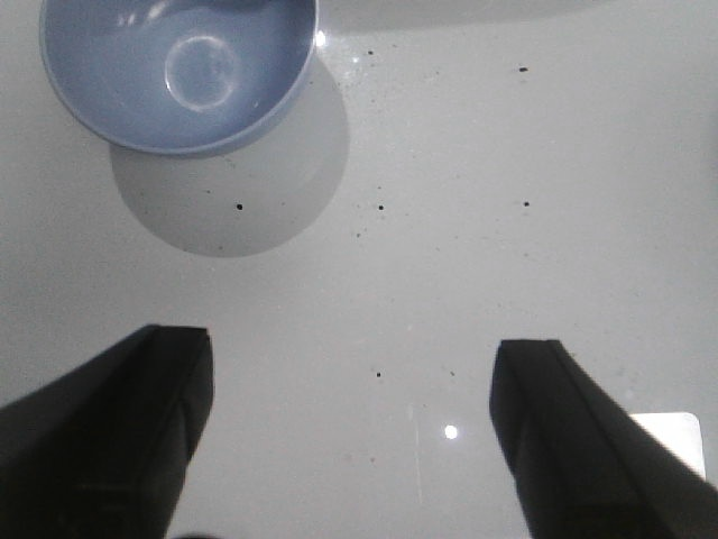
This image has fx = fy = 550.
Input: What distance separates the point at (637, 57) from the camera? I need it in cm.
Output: 31.2 cm
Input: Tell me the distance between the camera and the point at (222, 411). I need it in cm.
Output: 29.1 cm
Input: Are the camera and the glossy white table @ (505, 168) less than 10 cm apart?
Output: No
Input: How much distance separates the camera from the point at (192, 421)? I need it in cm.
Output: 9.8 cm
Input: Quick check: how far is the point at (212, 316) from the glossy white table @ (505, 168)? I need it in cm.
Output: 18.0 cm
